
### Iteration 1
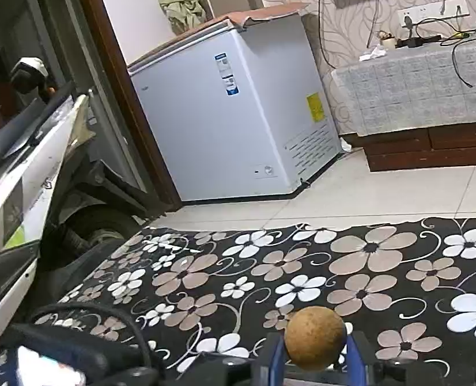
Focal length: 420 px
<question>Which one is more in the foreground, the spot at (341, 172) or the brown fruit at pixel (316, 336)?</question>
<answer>Should be the brown fruit at pixel (316, 336).</answer>
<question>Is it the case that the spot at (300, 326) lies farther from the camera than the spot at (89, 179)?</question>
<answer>No.</answer>

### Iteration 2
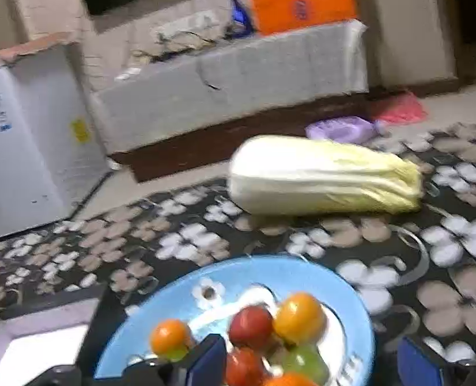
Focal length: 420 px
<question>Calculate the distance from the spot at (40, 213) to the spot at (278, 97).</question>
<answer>Looks like 4.2 feet.</answer>

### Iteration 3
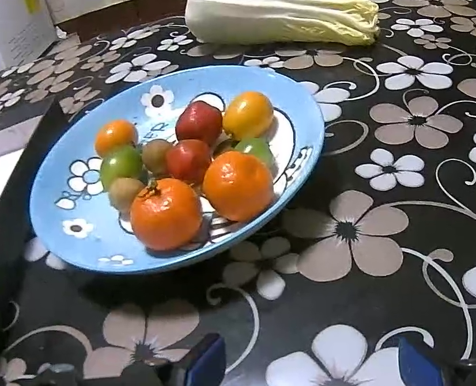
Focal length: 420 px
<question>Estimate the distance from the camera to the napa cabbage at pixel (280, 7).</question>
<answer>Estimated at 1.3 feet.</answer>
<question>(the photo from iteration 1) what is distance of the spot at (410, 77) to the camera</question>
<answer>It's about 5.2 feet away.</answer>
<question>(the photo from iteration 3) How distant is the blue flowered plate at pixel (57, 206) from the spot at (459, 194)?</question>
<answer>Roughly 0.9 feet in a straight line.</answer>
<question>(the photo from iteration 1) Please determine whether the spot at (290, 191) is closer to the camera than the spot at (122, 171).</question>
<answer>Yes.</answer>
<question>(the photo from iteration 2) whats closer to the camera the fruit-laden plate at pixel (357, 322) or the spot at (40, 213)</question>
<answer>It looks like the fruit-laden plate at pixel (357, 322) is nearer.</answer>
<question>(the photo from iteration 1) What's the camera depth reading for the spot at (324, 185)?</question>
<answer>Estimated at 6.6 feet.</answer>
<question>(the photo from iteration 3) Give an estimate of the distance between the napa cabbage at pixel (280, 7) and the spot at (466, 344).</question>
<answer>I'd say 1.2 feet.</answer>
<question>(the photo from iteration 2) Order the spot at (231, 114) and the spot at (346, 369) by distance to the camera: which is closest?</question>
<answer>The spot at (346, 369).</answer>
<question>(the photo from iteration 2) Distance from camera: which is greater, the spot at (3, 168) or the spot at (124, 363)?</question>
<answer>That's the spot at (3, 168).</answer>
